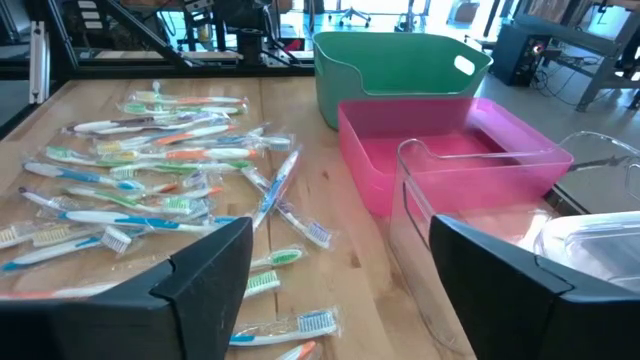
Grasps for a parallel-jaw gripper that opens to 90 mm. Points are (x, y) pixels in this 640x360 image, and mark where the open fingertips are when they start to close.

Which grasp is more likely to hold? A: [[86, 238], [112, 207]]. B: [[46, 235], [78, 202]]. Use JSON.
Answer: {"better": "A", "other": "off_balance"}

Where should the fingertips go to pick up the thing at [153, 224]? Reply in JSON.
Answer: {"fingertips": [[79, 253], [122, 207]]}

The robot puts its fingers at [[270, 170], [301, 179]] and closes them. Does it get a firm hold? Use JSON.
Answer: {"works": true}

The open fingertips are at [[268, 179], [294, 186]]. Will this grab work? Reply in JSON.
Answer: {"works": true}

